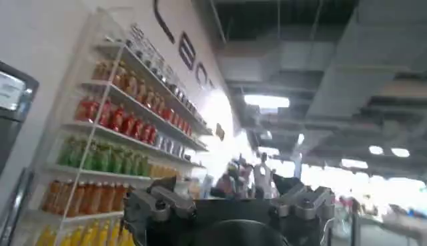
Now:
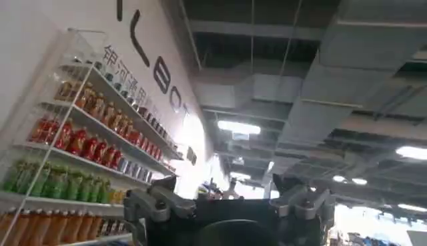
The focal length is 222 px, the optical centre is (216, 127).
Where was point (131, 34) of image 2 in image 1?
[155, 9]
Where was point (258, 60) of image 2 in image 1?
[286, 27]
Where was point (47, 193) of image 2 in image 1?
[96, 167]
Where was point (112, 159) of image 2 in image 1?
[148, 135]
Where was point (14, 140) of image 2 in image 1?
[63, 119]
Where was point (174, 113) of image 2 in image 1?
[201, 90]
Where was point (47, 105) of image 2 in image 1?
[86, 86]
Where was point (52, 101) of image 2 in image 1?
[90, 82]
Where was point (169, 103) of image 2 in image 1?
[195, 80]
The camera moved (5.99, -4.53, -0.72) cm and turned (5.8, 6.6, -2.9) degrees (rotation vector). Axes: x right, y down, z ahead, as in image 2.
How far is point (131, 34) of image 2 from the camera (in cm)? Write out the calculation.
Same point in image 1: (155, 9)
Lens distortion: small
With the camera's turn undone = (155, 9) rotated by (-5.8, -6.6, 2.9) degrees = (136, 29)
Shift in x = 136 - 131 = 5 px, too small to triangulate
Depth by eye ≈ 265.1 cm
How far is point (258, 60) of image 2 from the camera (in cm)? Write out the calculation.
Same point in image 1: (286, 27)
Lens distortion: small
With the camera's turn undone = (286, 27) rotated by (-5.8, -6.6, 2.9) degrees = (261, 58)
Shift in x = 261 - 258 = 3 px, too small to triangulate
Depth by eye ≈ 508.5 cm
